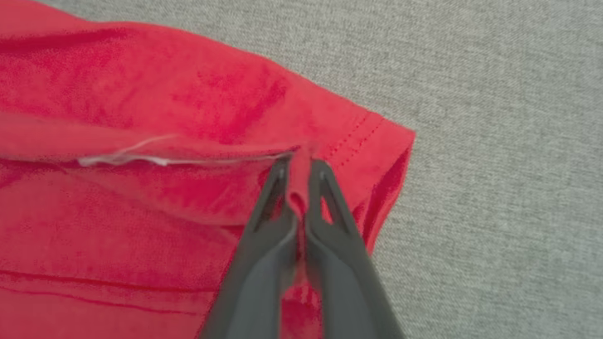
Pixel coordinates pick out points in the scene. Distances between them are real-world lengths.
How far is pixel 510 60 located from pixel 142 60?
0.136m

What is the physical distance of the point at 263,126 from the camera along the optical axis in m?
0.136

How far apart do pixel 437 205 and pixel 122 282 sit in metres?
0.108

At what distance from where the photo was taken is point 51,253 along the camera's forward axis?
0.131 meters

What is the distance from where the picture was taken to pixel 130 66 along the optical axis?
138 mm

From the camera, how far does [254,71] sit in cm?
13.9

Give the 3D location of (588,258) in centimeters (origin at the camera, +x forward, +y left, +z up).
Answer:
(14.5, -9.8, -3.0)

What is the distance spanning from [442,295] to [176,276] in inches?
3.45

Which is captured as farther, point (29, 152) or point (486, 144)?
point (486, 144)

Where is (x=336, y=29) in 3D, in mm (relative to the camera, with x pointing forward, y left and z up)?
(151, -13, 53)

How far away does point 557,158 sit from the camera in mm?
149

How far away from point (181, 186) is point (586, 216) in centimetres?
14.0

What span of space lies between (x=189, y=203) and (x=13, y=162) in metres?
0.062

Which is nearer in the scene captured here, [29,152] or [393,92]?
[29,152]

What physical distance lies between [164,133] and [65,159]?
3.3cm

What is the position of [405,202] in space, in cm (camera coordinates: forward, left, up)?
(14.5, -3.6, -1.1)

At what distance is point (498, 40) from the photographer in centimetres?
15.5

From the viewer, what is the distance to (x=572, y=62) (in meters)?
0.156

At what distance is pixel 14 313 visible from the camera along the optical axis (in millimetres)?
127

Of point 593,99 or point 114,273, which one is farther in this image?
point 593,99

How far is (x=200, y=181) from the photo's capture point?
0.133m
